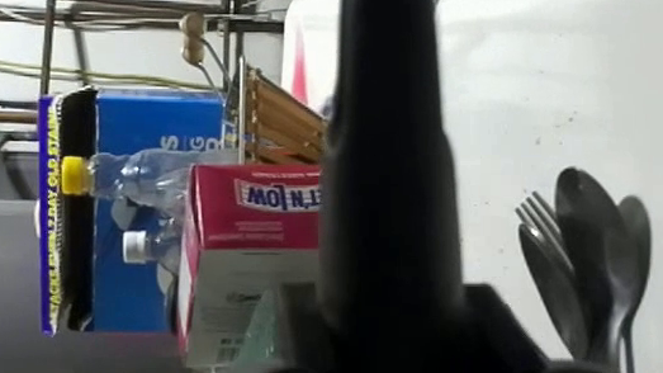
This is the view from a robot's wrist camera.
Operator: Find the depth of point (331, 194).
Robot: 14.7 cm.
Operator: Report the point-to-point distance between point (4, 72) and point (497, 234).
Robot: 210.2 cm.
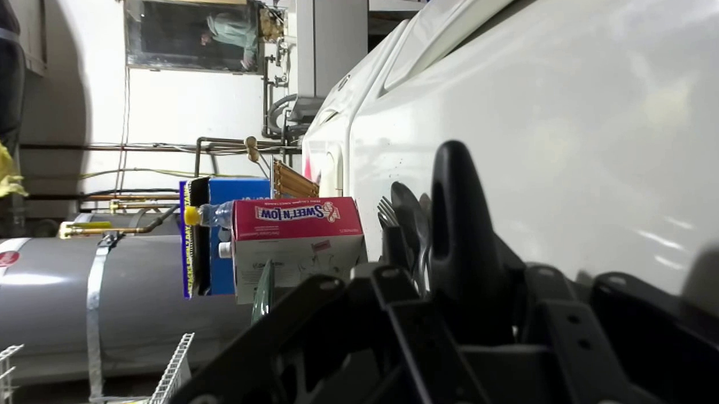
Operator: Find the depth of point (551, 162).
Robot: 18.1 cm.
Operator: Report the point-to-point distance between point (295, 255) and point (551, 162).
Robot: 36.3 cm.
